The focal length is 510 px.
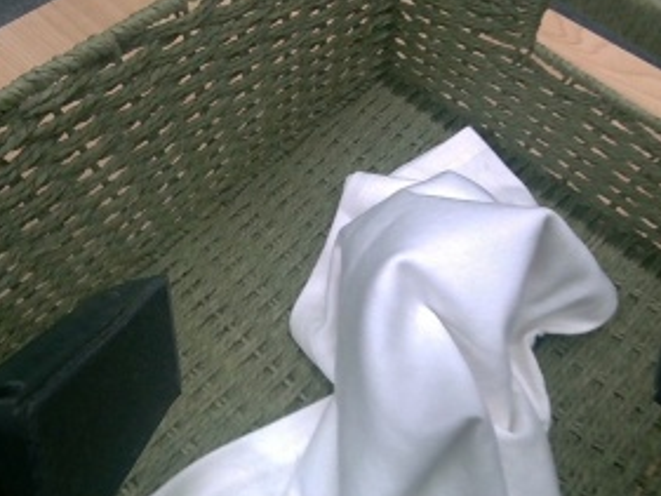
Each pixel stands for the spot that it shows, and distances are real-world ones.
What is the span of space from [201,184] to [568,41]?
0.891ft

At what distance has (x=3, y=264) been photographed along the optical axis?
8.08 inches

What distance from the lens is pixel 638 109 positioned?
0.224 metres

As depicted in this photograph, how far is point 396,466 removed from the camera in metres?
0.146

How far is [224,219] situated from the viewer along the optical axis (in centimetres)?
28.0

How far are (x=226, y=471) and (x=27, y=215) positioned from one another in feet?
0.416

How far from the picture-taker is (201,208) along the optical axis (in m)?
0.277

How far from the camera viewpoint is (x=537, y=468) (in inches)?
6.53

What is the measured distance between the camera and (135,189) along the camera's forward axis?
0.231m

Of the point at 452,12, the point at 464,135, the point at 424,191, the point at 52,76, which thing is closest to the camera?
the point at 52,76

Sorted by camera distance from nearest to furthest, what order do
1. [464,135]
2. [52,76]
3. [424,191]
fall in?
[52,76]
[424,191]
[464,135]

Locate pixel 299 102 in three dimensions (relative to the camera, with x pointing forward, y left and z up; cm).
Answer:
(28.6, 1.6, 8.0)

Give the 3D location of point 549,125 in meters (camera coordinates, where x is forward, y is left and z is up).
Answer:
(0.266, -0.117, 0.066)

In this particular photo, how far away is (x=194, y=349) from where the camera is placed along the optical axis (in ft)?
0.808

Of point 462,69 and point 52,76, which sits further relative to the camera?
point 462,69

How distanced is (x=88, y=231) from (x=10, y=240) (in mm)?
31

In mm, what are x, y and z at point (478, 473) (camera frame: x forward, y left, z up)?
(144, -43, -66)

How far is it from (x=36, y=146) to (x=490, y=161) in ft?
0.704

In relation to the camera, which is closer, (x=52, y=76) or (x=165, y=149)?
(x=52, y=76)

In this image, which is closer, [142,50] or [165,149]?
[142,50]

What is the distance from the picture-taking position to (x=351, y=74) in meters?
0.303

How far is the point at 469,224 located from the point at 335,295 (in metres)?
0.073

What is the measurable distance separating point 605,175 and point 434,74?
0.114 m
